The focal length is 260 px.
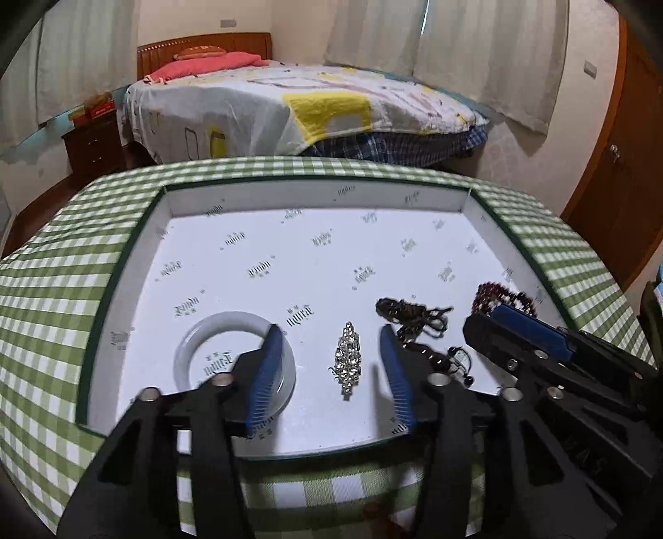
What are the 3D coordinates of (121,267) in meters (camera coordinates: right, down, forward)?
(-0.142, 0.000, 0.129)

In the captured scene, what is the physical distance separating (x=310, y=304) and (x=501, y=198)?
16.28 inches

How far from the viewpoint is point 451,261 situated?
0.213m

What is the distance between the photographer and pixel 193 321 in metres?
0.145

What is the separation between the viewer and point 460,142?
102.0 centimetres

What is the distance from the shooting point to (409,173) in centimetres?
37.9

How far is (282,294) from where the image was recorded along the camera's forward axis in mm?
169

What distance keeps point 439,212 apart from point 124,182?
18.28 inches

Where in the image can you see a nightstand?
(92, 140)

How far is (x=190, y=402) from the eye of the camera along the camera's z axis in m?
0.065

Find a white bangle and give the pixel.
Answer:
(194, 344)

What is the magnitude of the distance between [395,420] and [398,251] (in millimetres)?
138

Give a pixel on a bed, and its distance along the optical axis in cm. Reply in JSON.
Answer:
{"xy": [298, 108], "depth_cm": 35.6}

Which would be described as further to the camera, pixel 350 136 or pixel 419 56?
pixel 419 56

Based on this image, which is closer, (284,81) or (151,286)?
(151,286)

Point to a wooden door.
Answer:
(622, 174)

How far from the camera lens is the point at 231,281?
171 millimetres

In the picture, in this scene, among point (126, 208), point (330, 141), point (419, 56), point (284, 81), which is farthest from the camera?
point (419, 56)

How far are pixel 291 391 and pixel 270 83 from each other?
61.7 cm

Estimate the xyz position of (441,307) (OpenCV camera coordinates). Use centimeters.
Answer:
(8.1, 2.9, 17.6)

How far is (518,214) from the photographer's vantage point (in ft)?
1.086
